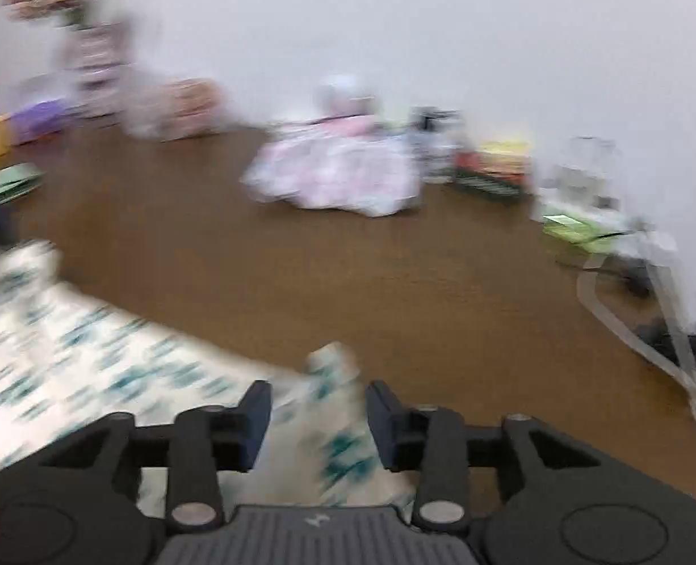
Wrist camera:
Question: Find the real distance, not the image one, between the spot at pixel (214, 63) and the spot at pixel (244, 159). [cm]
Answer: It comes to 34.3 cm.

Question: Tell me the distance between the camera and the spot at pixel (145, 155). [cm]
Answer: Around 62.1 cm.

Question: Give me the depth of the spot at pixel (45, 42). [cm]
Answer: Roughly 99.5 cm.

